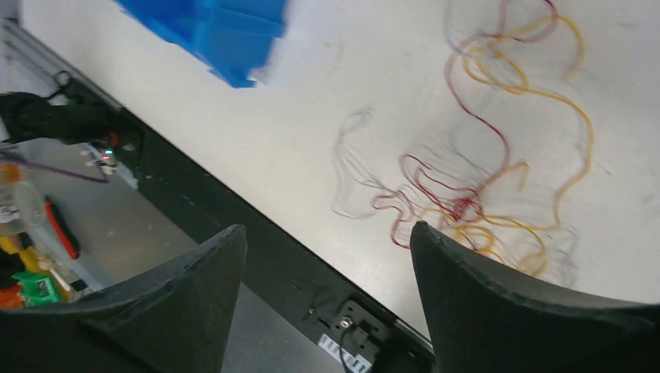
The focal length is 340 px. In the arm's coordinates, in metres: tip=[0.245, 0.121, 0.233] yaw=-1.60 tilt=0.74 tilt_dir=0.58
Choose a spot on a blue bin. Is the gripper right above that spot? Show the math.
Blue bin: pixel (226, 30)
Going straight down, the gripper lands at: (430, 152)
Gap right in the image ≈ -0.170 m
Gap up in the image ≈ 0.111 m
Image right, in the arm's axes = (cos(yaw), sin(yaw)) = (cos(-1.60), sin(-1.60)) = (-0.029, -1.000)
Image up, in the arm's axes = (-sin(yaw), cos(yaw)) = (1.000, -0.029)
Move = gap right · image right + gap up · image up = -0.170 · (-0.029, -1.000) + 0.111 · (1.000, -0.029) = (0.116, 0.167) m
Target = tip + move = (0.245, 0.121) + (0.116, 0.167) = (0.361, 0.288) m
Distance to move = √(0.116² + 0.167²) = 0.203 m
Lined up (within 0.02 m)? 0.203 ≥ 0.02, so no
